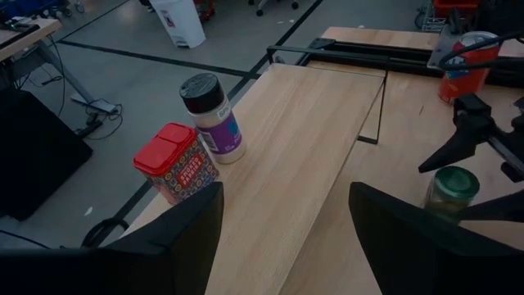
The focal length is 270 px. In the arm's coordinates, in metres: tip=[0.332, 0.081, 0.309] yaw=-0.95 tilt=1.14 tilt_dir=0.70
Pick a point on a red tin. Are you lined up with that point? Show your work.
Red tin: at (176, 164)
Where the gripper would land if it went straight down: below the image
Error right in the image ≈ -0.118 m
Error up in the image ≈ 0.120 m
Image right, in the arm's axes = (cos(yaw), sin(yaw)) = (cos(-0.95), sin(-0.95)) = (0.582, -0.813)
Image up, in the arm's axes = (-sin(yaw), cos(yaw)) = (0.813, 0.582)
Move = error right * image right + error up * image up = -0.118 * (0.582, -0.813) + 0.120 * (0.813, 0.582) = (0.029, 0.166) m
Goal = tip + move = (0.332, 0.081) + (0.029, 0.166) = (0.361, 0.247) m
Length of the move = sqrt(0.029^2 + 0.166^2) = 0.169 m
Lined up (within 0.02 m)? 0.169 >= 0.02, so no
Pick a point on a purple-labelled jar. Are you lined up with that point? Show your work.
Purple-labelled jar: at (214, 119)
Where the gripper would land if it went straight down: below the image
Error right in the image ≈ -0.079 m
Error up in the image ≈ 0.170 m
Image right, in the arm's axes = (cos(yaw), sin(yaw)) = (cos(-0.95), sin(-0.95)) = (0.582, -0.813)
Image up, in the arm's axes = (-sin(yaw), cos(yaw)) = (0.813, 0.582)
Move = error right * image right + error up * image up = -0.079 * (0.582, -0.813) + 0.170 * (0.813, 0.582) = (0.092, 0.163) m
Goal = tip + move = (0.332, 0.081) + (0.092, 0.163) = (0.424, 0.244) m
Length of the move = sqrt(0.092^2 + 0.163^2) = 0.187 m
Lined up (within 0.02 m)? 0.187 >= 0.02, so no
